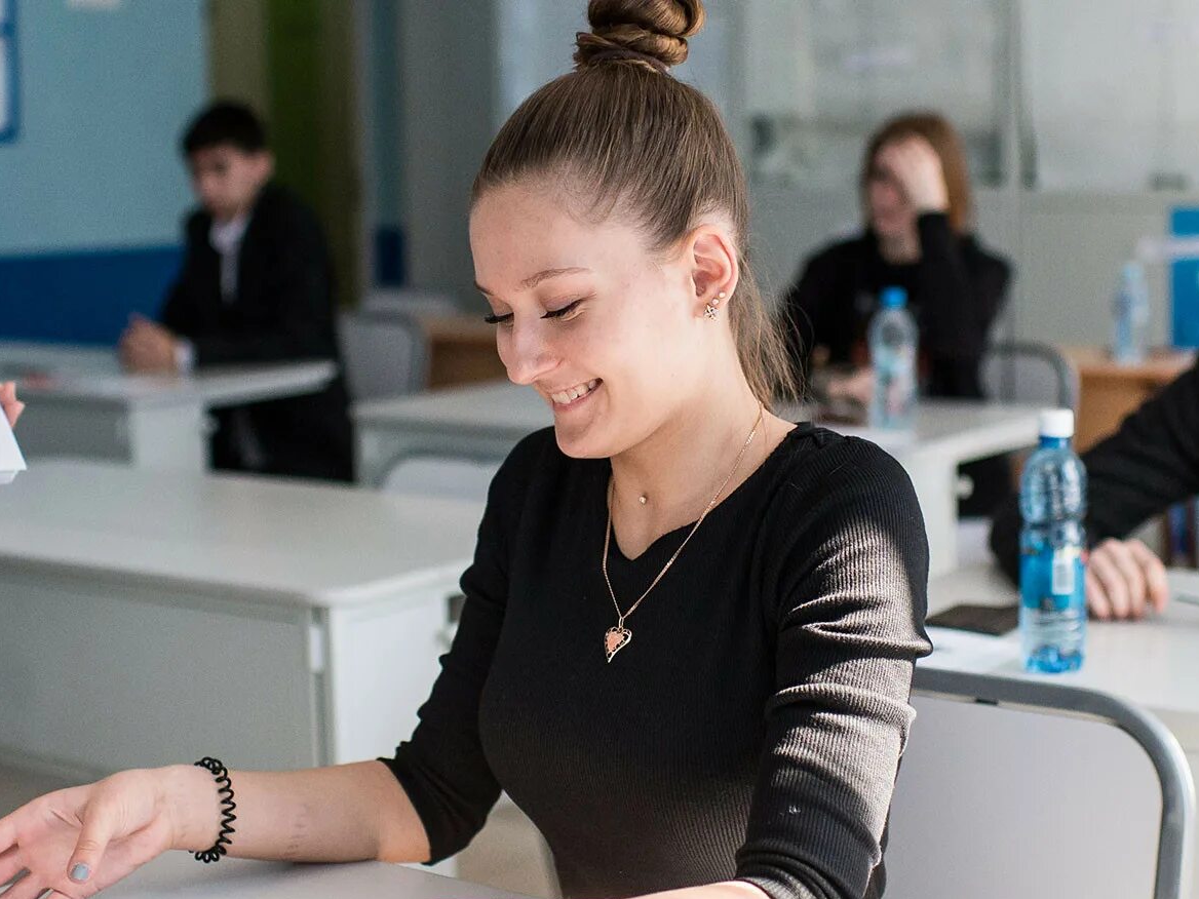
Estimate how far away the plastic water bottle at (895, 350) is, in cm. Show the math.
Edges: (893, 286), (893, 429)
Actual span ≈ 30.5 cm
Span in the image = 429 - 286 = 143 px
Focal length ≈ 1890 px
Depth = focal length · actual span / span in the image = 1890 · 30.5 / 143 = 403.1 cm
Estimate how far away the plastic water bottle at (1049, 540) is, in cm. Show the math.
Edges: (1054, 408), (1054, 673)
Actual span ≈ 29.9 cm
Span in the image = 673 - 408 = 265 px
Depth = focal length · actual span / span in the image = 1890 · 29.9 / 265 = 213.2 cm
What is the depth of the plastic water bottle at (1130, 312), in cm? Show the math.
Edges: (1132, 260), (1130, 365)
Actual span ≈ 32.0 cm
Span in the image = √((1132 - 1130)² + (365 - 260)²) = 105 px
Depth = focal length · actual span / span in the image = 1890 · 32.0 / 105 = 576.0 cm
